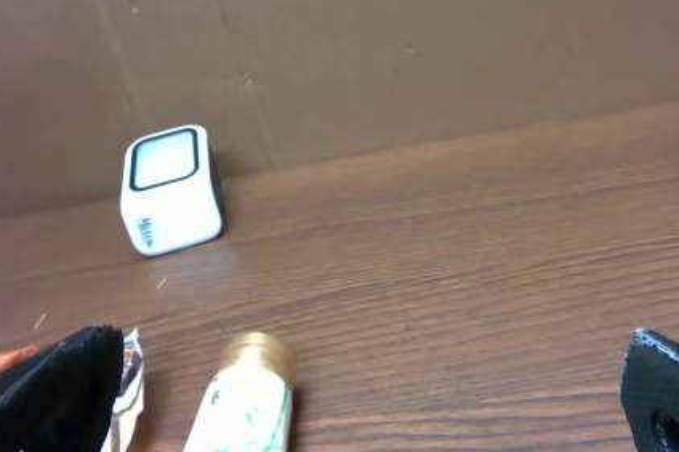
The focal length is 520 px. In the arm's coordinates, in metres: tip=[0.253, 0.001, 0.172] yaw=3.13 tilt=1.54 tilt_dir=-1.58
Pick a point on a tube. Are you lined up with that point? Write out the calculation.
Tube: at (242, 419)
Spot straight below the gripper: below the image
Error right in the image ≈ -0.096 m
Error up in the image ≈ 0.112 m
Image right, in the arm's axes = (cos(yaw), sin(yaw)) = (cos(3.13), sin(3.13)) = (-1.000, 0.012)
Image up, in the arm's axes = (-sin(yaw), cos(yaw)) = (-0.012, -1.000)
Move = error right * image right + error up * image up = -0.096 * (-1.000, 0.012) + 0.112 * (-0.012, -1.000) = (0.095, -0.113) m
Goal = tip + move = (0.253, 0.001) + (0.095, -0.113) = (0.348, -0.112) m
Length of the move = sqrt(0.095^2 + (-0.113)^2) = 0.148 m
Lined up (within 0.02 m)? 0.148 >= 0.02, so no
